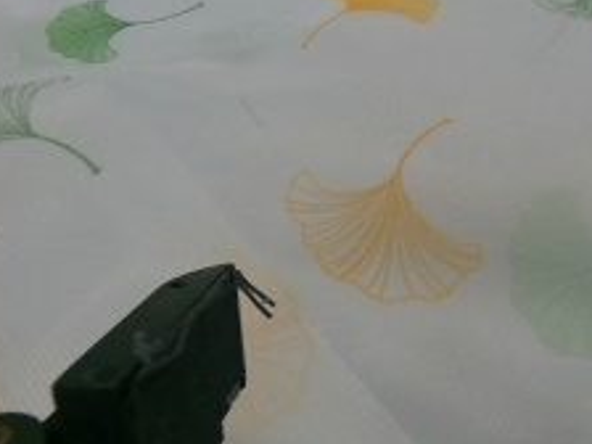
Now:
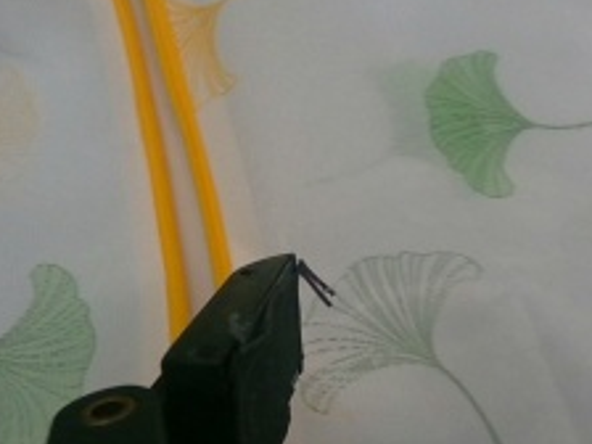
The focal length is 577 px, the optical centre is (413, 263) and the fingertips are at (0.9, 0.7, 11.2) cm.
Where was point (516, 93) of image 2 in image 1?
[120, 13]
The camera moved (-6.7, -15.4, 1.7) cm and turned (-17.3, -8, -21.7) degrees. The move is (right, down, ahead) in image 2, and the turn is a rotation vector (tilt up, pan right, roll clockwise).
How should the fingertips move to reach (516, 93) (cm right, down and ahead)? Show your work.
In image 1: (120, 13)
Lens distortion: small
With the camera's turn undone = (120, 13) rotated by (17.3, 8, 21.7) degrees = (325, -309)
Shift in y = -309 - 93 = -402 px
Pixels from centre = -309 - 263 = -572 px
Depth = (focal length * move down - pixels from centre * move ahead) / shift = (577 * (-15.4) - (-572) * 1.7) / (-402) = (-8885.8 - (-972.4)) / (-402) = -7913.4 / (-402) = 19.7 cm
Right of the camera = (x - centre x) * depth / focal length = (516 - 413) * 19.7 / 577 = 3.5 cm
Down from the camera = (y - centre y) * depth / focal length = (93 - 263) * 19.7 / 577 = -5.8 cm
Offset = (right, down, depth) - fingertips = (3.5, -5.8, 19.7) - (0.9, 0.7, 11.2) = (2.6, -6.5, 8.5) cm
Between the fingers? no
